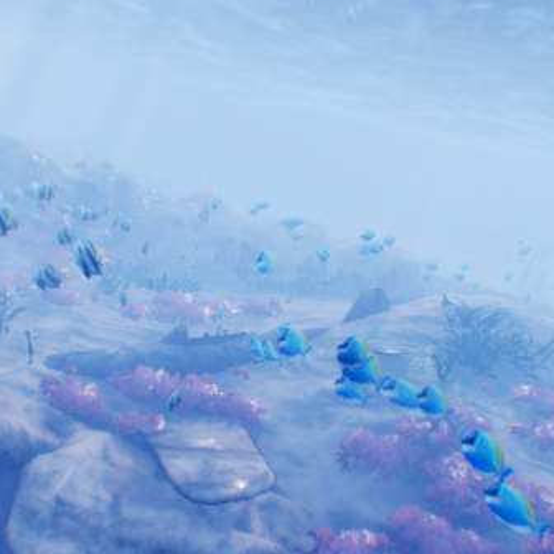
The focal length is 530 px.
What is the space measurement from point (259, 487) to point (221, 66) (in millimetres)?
47736

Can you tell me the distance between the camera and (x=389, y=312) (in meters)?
17.3

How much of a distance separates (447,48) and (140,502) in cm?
2711

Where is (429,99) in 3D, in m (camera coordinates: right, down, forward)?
(11.48, -13.28, 44.47)

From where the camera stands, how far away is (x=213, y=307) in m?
18.6

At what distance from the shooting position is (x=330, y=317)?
17305mm

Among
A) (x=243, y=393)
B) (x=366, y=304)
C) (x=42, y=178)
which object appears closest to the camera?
(x=243, y=393)

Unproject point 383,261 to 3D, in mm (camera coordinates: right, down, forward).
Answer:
(4732, -518, 25125)

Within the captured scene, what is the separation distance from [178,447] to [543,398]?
8.99m

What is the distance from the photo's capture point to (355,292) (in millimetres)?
23829

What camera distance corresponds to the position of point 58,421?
33.6 ft

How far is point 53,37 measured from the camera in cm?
5442

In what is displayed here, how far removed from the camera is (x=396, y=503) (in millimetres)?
10148

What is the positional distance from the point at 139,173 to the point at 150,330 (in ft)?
115

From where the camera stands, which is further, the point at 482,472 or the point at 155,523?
the point at 155,523

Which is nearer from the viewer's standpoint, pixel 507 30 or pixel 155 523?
pixel 155 523

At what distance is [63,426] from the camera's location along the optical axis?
10187 millimetres

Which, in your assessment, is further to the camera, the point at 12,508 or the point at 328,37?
the point at 328,37

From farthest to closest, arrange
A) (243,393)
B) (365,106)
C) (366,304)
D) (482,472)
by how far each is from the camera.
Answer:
(365,106), (366,304), (243,393), (482,472)

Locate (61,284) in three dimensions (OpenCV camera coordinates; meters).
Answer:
(-7.43, 0.32, 17.53)

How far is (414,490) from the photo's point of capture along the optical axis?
10403 mm

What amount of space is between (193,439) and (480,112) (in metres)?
42.5

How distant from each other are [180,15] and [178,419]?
2920 centimetres
